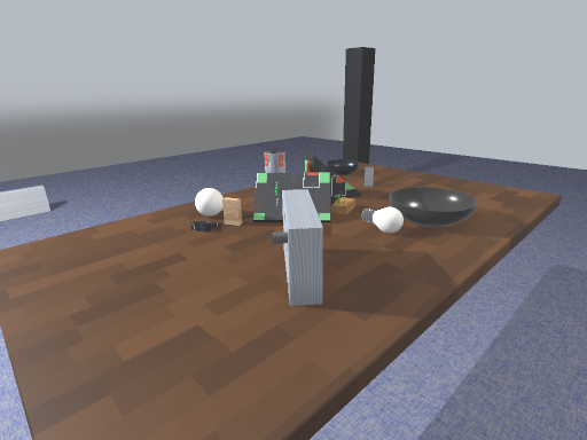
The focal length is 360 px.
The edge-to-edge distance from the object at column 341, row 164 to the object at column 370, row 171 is 11.0 cm.
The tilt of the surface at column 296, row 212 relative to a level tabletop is 0 degrees.
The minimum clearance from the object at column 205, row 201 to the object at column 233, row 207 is 3.3 cm.
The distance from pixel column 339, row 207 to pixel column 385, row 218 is 15.7 cm.
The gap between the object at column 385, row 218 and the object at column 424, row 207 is 1.1 cm.
